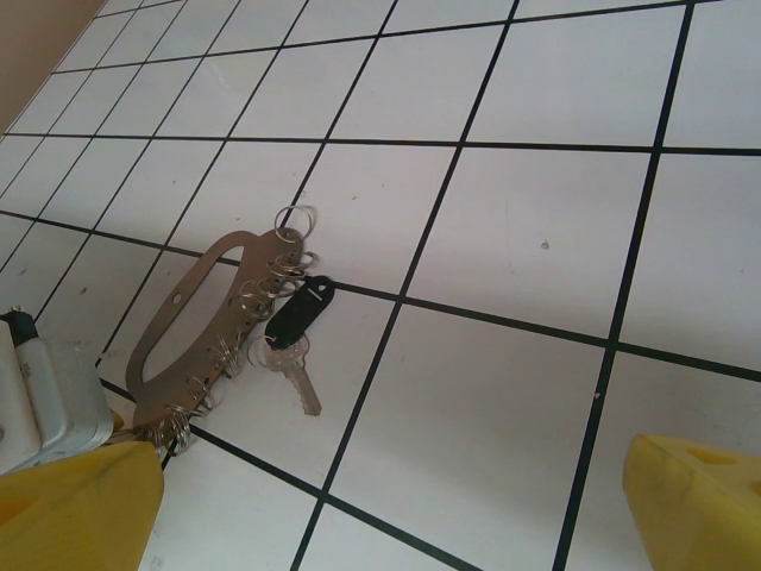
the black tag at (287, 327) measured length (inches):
2.0
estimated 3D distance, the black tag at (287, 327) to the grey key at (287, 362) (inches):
0.8
